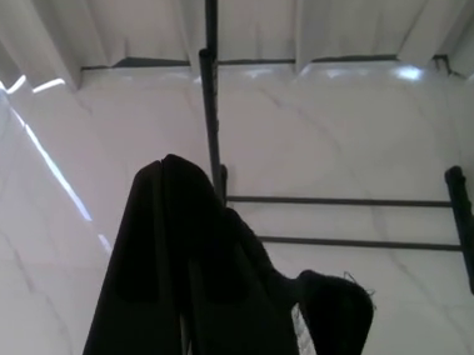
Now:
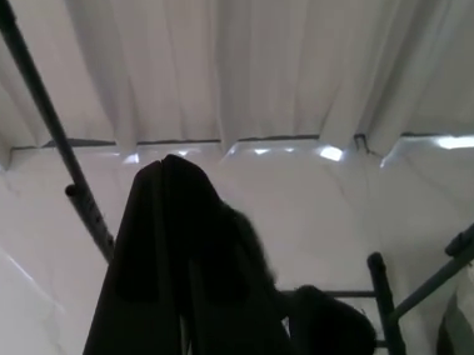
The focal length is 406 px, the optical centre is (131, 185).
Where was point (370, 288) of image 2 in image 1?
[447, 198]
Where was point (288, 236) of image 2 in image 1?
[363, 152]
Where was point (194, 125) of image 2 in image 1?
[269, 45]
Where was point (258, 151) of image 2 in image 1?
[331, 74]
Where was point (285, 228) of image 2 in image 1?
[360, 144]
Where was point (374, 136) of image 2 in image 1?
[458, 57]
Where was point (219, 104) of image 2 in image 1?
[302, 18]
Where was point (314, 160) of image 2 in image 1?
[391, 81]
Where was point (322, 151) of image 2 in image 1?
[400, 72]
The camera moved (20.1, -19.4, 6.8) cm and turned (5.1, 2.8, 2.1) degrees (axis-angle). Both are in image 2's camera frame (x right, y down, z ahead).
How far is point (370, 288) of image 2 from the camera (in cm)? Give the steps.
In image 1: (447, 198)
Lens distortion: small
Without the rotation = (447, 198) rotated by (-5.1, -2.8, -2.1) degrees = (419, 222)
Shift in y = 222 - 288 = -66 px
Pixels from centre = 222 - 185 = 37 px
Depth = (focal length * move down - pixels from centre * move ahead) / shift = (406 * (-19.4) - 37 * 6.8) / (-66) = (-7876.4 - 251.6) / (-66) = -8128 / (-66) = 123.2 cm
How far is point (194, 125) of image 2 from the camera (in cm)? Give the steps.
In image 1: (269, 45)
Lens distortion: small
Without the rotation = (269, 45) rotated by (-5.1, -2.8, -2.1) degrees = (240, 82)
Shift in x = 240 - 194 = 46 px
Pixels from centre = 240 - 131 = 109 px
Depth = (focal length * move right - pixels from centre * move ahead) / shift = (406 * 20.1 - 109 * 6.8) / 46 = (8160.6 - 741.2) / 46 = 7419.4 / 46 = 161.3 cm
